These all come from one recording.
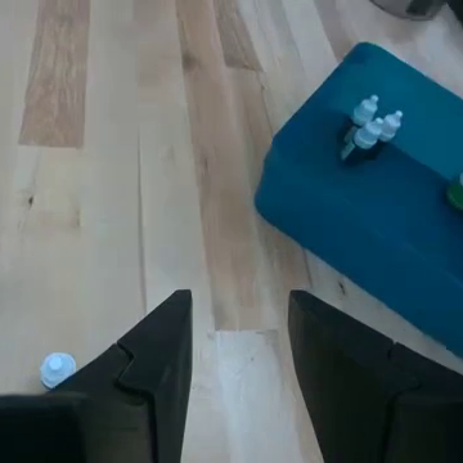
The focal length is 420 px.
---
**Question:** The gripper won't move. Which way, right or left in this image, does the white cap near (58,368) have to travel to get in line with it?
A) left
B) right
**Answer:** B)

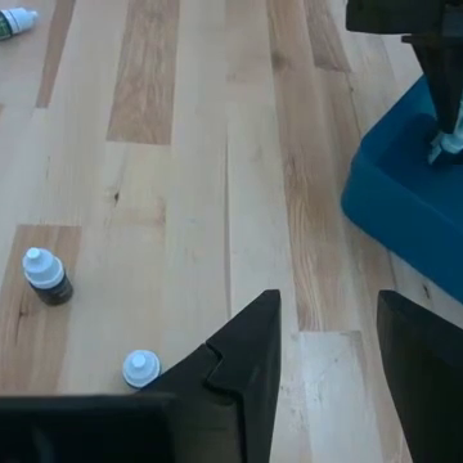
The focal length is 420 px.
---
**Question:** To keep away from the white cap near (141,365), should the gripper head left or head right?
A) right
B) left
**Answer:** A)

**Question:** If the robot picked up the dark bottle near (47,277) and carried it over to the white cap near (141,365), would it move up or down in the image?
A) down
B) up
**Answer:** A)

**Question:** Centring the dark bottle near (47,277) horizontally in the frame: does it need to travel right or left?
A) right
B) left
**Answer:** A)

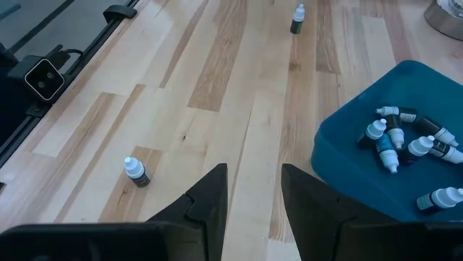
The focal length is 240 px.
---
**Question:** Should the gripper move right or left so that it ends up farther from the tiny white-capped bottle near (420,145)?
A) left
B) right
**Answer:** A)

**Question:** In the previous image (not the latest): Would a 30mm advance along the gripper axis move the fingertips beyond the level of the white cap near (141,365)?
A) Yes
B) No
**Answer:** B)

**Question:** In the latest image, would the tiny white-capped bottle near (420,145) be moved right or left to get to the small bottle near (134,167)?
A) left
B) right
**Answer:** A)

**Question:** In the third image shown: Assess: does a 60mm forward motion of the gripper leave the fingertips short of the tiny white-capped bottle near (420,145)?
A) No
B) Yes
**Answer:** B)

